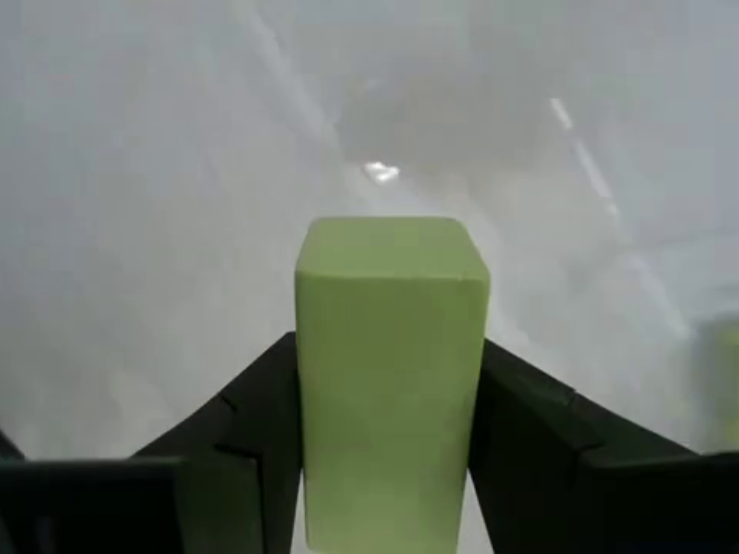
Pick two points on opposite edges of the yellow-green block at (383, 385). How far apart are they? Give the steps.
Real size ≈ 2.9 cm
Endpoints: (300, 385), (476, 385)
Size in the image = 476 − 300 = 176 px
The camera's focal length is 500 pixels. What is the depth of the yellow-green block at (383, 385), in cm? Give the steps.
Distance = focal length × real size ÷ size in the image = 500 × 2.9 ÷ 176 = 8.2 cm
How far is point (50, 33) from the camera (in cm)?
25.7
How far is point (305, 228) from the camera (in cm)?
27.2
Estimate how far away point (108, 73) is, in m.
0.260
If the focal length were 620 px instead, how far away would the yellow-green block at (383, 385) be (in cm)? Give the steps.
Distance = focal length × real size ÷ size in the image = 620 × 2.9 ÷ 176 = 10.2 cm
